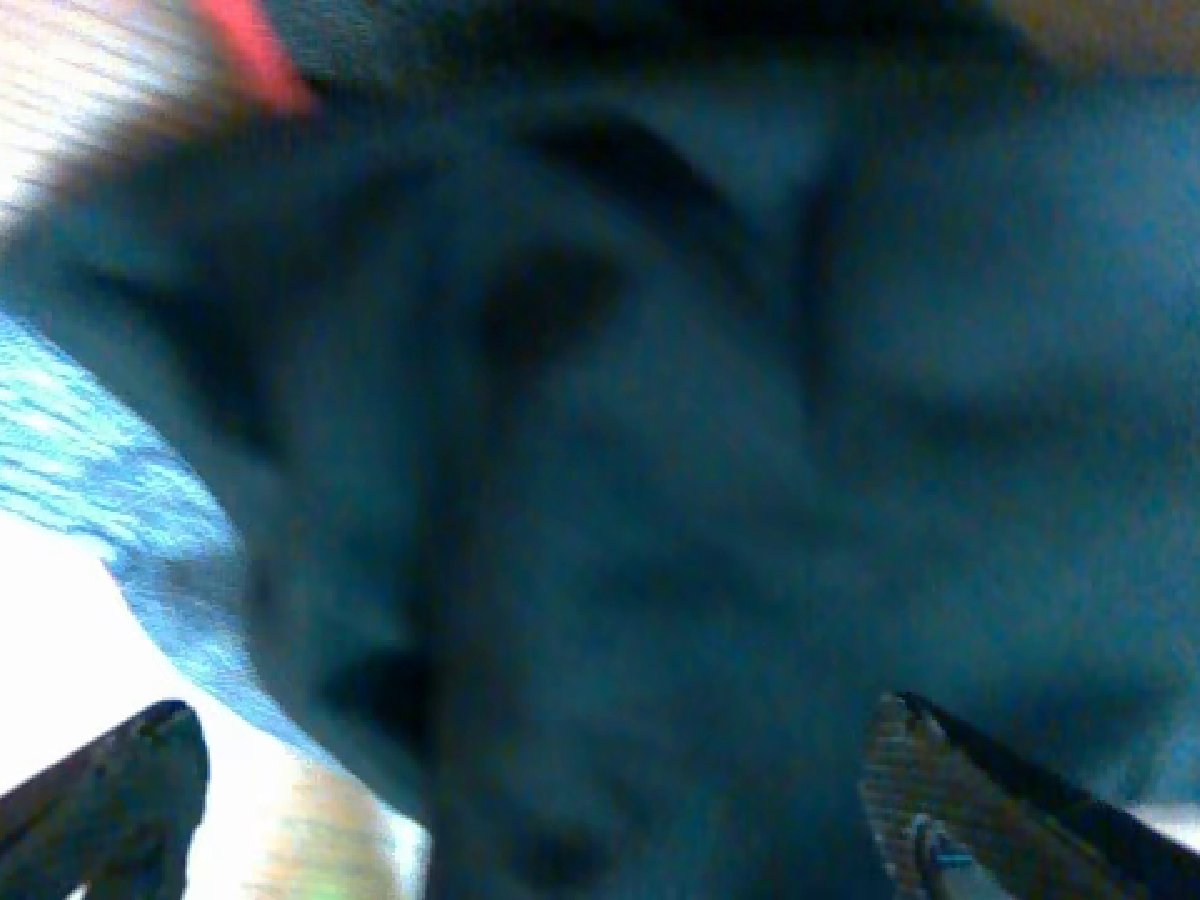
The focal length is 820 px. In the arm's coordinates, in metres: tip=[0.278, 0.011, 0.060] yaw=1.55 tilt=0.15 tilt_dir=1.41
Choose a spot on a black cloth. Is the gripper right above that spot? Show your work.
Black cloth: at (723, 298)
Going straight down, the gripper lands at: (503, 593)
Gap right in the image ≈ 0.035 m
Gap up in the image ≈ 0.039 m
Image right, in the arm's axes = (cos(yaw), sin(yaw)) = (cos(1.55), sin(1.55)) = (0.021, 1.000)
Image up, in the arm's axes = (-sin(yaw), cos(yaw)) = (-1.000, 0.021)
Move = gap right × image right + gap up × image up = 0.035 × (0.021, 1.000) + 0.039 × (-1.000, 0.021) = (-0.038, 0.036) m
Target = tip + move = (0.278, 0.011) + (-0.038, 0.036) = (0.240, 0.047) m
Length of the move = √((-0.038)² + 0.036²) = 0.052 m
Lined up (within 0.02 m)? 0.052 ≥ 0.02, so no
